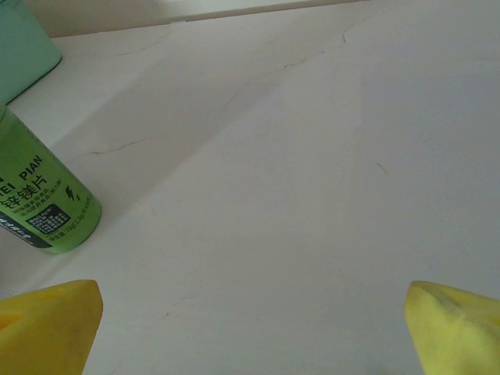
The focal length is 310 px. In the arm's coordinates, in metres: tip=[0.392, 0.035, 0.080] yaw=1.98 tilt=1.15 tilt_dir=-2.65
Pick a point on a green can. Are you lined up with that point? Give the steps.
Green can: pixel (49, 210)
Spot straight below the gripper: (276, 344)
Gap right in the image ≈ -0.125 m
Gap up in the image ≈ 0.066 m
Image right, in the arm's axes = (cos(yaw), sin(yaw)) = (cos(1.98), sin(1.98)) = (-0.398, 0.917)
Image up, in the arm's axes = (-sin(yaw), cos(yaw)) = (-0.917, -0.398)
Move = gap right × image right + gap up × image up = -0.125 × (-0.398, 0.917) + 0.066 × (-0.917, -0.398) = (-0.011, -0.141) m
Target = tip + move = (0.392, 0.035) + (-0.011, -0.141) = (0.381, -0.106) m
Distance to move = √((-0.011)² + (-0.141)²) = 0.141 m
Lined up (within 0.02 m)? 0.141 ≥ 0.02, so no
